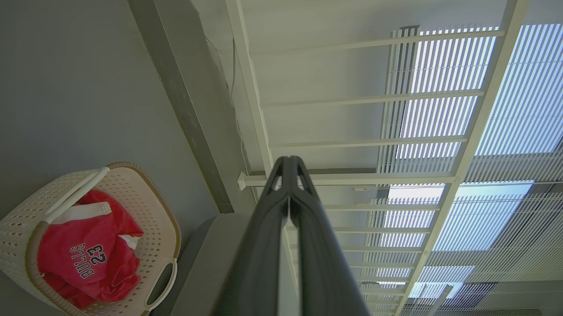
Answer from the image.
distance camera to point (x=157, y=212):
0.489m.
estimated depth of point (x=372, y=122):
1.049m.
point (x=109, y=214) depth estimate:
0.425m.
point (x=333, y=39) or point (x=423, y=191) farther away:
Point (x=423, y=191).
